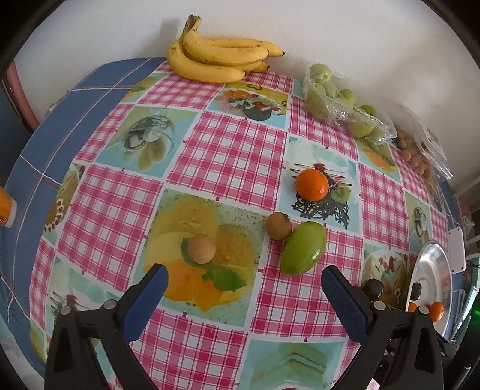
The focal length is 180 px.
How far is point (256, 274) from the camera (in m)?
0.167
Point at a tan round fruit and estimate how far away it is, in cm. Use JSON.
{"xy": [202, 249], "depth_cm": 14.9}
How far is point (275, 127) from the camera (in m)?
0.239
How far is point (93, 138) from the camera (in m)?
0.195
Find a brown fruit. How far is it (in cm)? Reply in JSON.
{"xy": [278, 225], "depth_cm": 16.6}
